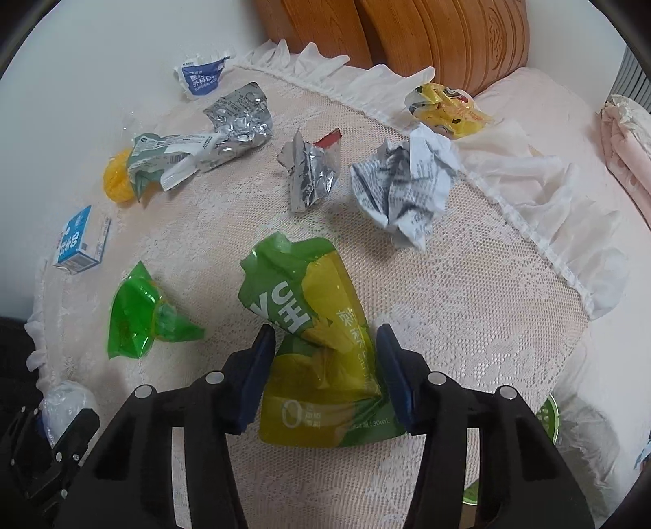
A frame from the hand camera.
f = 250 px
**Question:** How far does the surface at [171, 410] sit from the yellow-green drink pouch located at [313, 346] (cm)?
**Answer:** 6.6

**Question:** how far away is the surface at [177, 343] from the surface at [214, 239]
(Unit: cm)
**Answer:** 8.5

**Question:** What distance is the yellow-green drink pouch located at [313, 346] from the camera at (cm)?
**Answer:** 10.7

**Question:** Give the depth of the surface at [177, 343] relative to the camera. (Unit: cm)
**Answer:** 15.7

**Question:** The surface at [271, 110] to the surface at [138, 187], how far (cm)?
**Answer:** 16.6

